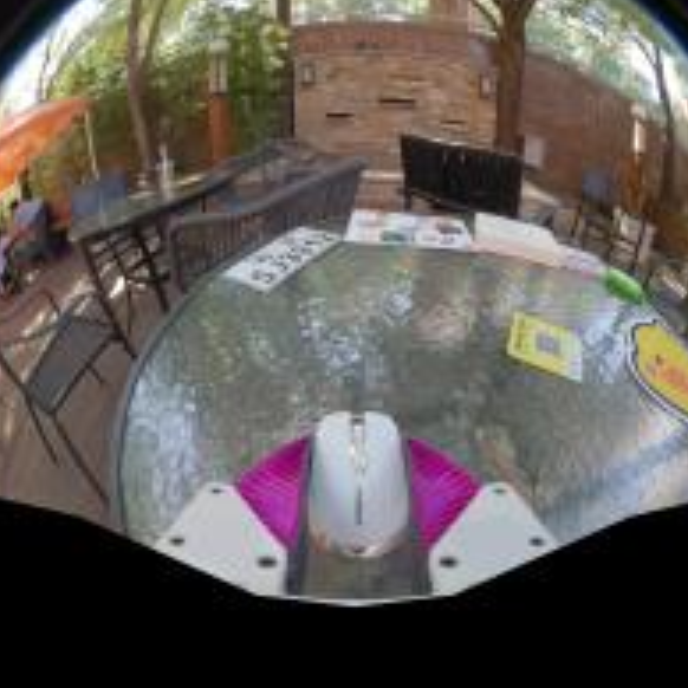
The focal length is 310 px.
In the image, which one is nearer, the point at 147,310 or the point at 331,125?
the point at 147,310

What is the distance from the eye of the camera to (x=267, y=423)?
8.60 inches

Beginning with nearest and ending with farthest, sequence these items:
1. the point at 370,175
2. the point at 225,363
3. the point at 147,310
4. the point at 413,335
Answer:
the point at 225,363, the point at 413,335, the point at 147,310, the point at 370,175

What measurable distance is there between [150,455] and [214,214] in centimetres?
62.7

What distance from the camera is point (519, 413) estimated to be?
217 millimetres

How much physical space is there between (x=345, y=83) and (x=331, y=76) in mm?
210

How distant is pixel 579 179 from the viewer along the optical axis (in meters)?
3.16

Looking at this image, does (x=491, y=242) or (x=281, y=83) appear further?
(x=281, y=83)

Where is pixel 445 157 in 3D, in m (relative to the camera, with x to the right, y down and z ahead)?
(0.329, -0.607, 0.845)

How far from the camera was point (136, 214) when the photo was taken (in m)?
0.74

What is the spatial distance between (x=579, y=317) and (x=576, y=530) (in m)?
0.28

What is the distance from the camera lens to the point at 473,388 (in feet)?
0.79

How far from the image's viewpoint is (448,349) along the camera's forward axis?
0.904 feet

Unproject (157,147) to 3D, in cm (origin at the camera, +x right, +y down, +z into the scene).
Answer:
(-248.1, -250.3, 284.8)

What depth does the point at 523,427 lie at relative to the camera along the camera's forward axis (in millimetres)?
207

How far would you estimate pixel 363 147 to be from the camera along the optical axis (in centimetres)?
336.1

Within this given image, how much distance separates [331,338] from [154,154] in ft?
14.29

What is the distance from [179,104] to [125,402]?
411.4 centimetres

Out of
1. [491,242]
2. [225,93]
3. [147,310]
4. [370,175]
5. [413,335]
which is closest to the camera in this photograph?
[413,335]

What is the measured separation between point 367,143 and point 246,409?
13.255ft

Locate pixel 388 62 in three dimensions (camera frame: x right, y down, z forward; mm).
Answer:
(502, -3397, 2522)

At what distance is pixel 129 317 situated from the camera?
3.964 feet

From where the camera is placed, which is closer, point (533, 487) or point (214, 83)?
point (533, 487)
